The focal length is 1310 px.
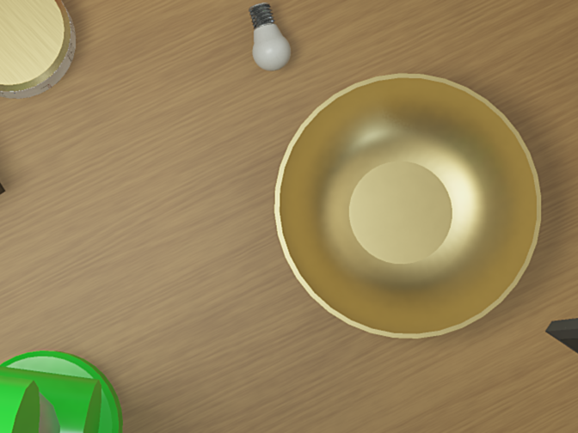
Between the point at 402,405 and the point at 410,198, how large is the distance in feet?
0.49

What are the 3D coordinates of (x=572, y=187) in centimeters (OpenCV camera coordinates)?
(20.7, -2.1, 95.8)

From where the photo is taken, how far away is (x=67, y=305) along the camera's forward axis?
0.94 meters

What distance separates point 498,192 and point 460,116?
6.1cm

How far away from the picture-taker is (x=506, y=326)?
0.95m

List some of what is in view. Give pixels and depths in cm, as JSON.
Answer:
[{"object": "can", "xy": [13, 45], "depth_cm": 92.6}, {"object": "bulb", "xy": [267, 39], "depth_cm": 93.9}, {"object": "bowl", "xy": [408, 205], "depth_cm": 95.1}]

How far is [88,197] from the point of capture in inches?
37.45

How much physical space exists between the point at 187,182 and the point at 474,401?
260mm

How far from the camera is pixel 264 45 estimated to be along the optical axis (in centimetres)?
93.8

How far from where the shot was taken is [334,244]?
942 mm

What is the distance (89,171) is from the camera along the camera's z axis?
953 millimetres

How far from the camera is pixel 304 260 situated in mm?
915

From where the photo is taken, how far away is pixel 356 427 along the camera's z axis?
3.075 ft

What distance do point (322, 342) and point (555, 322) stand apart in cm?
19.2

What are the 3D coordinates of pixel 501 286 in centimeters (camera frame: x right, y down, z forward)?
(14.6, 4.8, 90.4)
